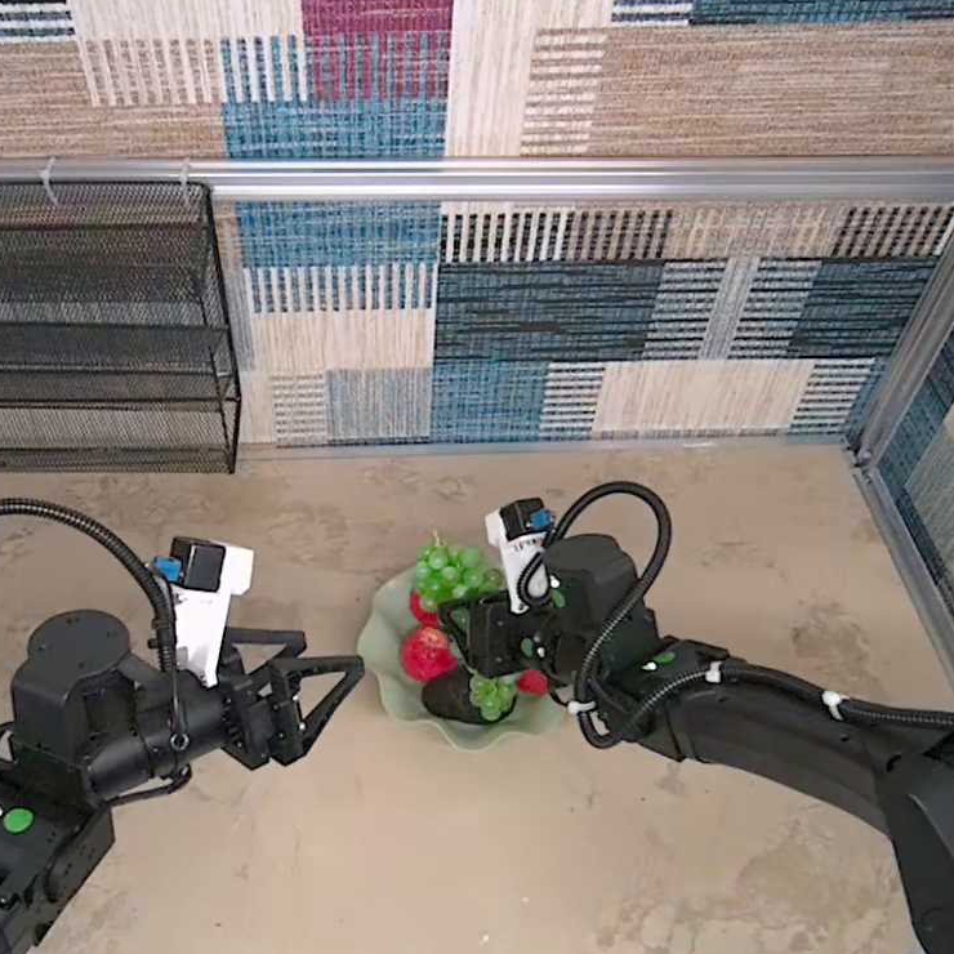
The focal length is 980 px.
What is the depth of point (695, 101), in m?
0.93
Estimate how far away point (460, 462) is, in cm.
125.9
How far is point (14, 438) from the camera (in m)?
1.25
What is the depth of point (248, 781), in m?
0.95
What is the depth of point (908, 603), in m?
1.08
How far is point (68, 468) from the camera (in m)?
1.20
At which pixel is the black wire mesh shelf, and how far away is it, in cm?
(19, 325), 112.5 cm
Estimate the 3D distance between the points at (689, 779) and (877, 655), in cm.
26.8
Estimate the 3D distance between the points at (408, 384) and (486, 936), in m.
0.64
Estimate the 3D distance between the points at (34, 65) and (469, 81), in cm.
39.7
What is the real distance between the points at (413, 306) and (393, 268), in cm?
5.6
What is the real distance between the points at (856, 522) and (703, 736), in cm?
65.0
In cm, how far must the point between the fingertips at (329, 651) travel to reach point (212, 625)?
11.1
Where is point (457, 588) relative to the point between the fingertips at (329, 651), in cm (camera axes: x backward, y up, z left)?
-18.3, 3.8, -10.9
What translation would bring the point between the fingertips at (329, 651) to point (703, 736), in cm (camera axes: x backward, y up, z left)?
6.1, -5.0, -25.0
